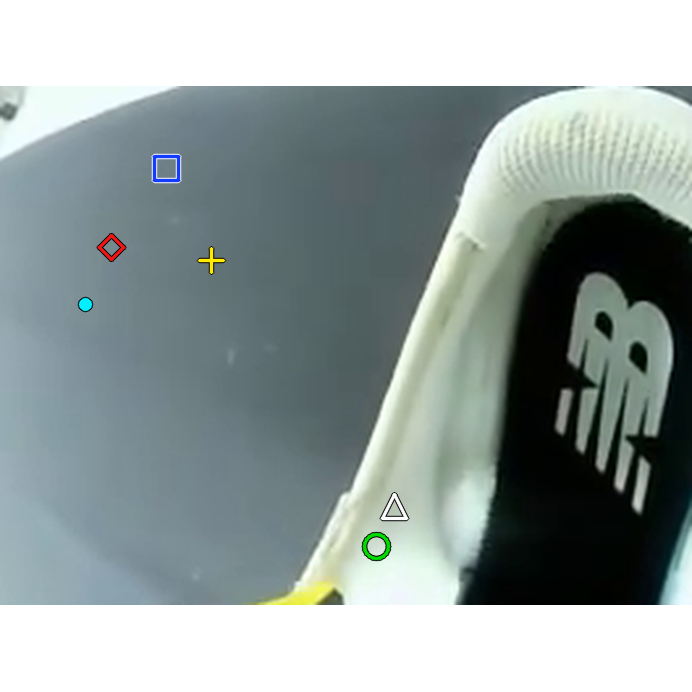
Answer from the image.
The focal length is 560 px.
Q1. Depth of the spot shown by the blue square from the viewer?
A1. About 239 millimeters.

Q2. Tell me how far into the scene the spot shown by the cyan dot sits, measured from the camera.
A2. About 267 millimeters.

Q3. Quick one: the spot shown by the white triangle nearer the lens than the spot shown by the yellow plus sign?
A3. Yes.

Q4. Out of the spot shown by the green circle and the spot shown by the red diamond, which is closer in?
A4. The spot shown by the green circle.

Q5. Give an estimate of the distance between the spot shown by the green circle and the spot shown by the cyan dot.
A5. About 223 millimeters.

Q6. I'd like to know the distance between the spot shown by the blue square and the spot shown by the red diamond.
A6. About 48 millimeters.

